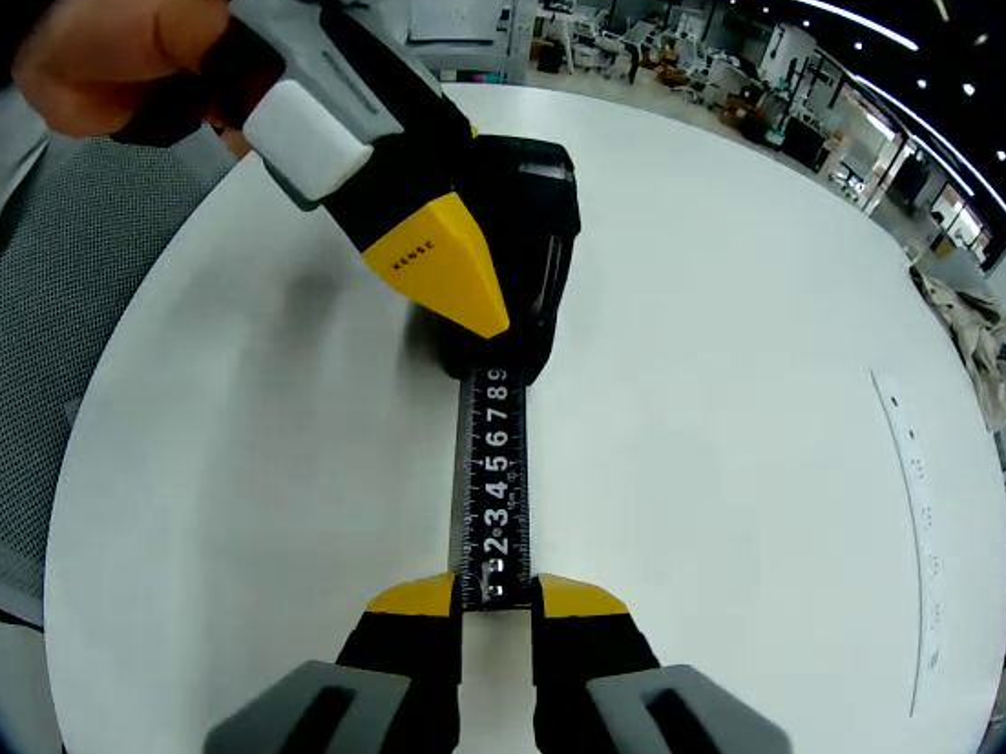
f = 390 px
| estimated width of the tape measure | 23 mm. |
